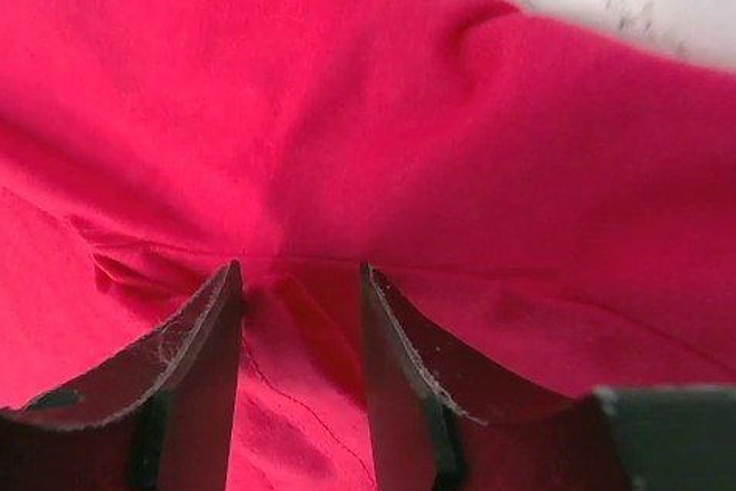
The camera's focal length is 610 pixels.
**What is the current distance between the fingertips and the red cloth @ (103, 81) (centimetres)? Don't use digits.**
eight centimetres

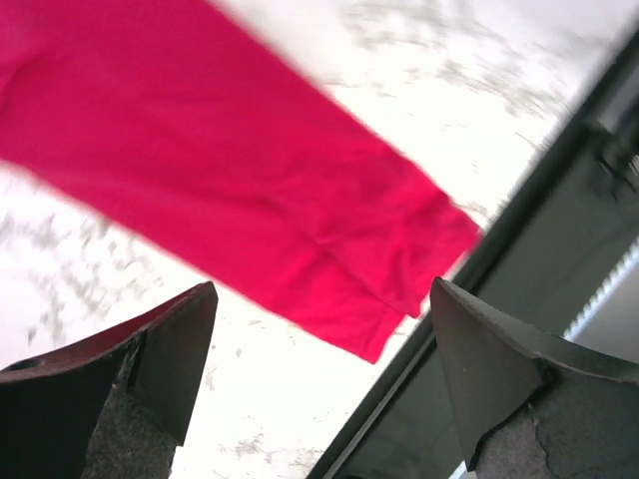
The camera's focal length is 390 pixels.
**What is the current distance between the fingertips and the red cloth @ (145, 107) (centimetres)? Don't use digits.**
twenty-three centimetres

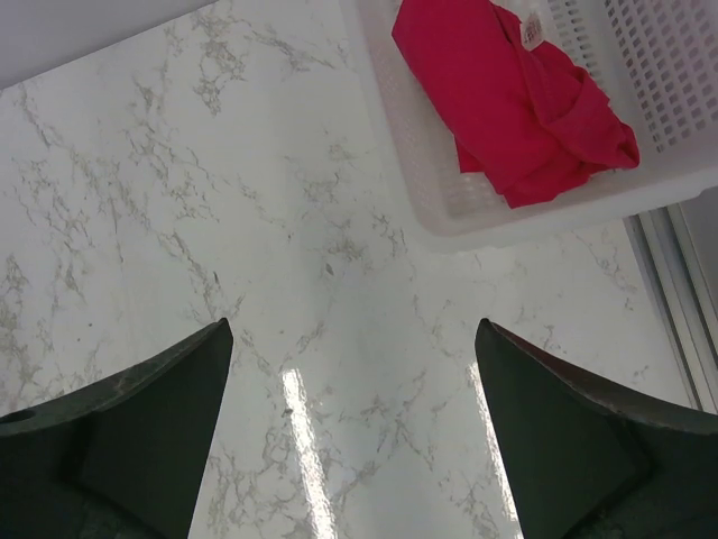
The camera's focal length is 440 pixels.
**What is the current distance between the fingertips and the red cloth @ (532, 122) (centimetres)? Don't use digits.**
twenty-nine centimetres

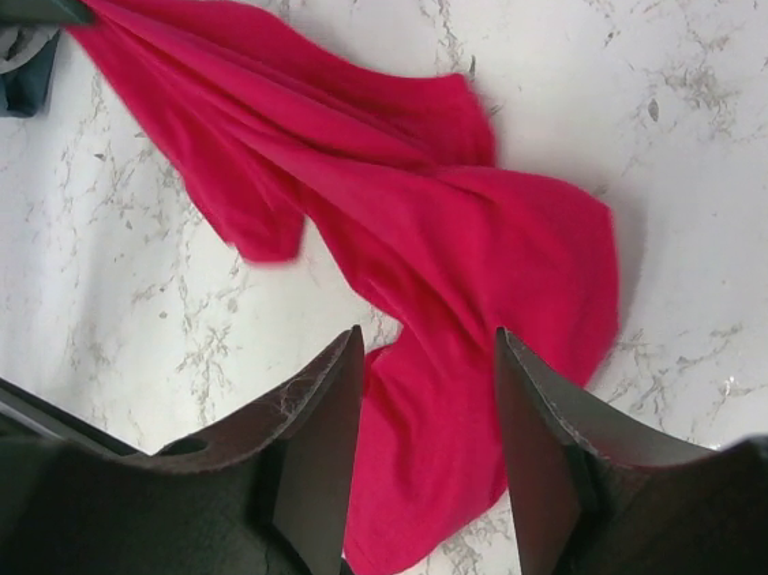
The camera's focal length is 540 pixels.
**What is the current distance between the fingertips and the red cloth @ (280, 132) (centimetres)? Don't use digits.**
twenty-seven centimetres

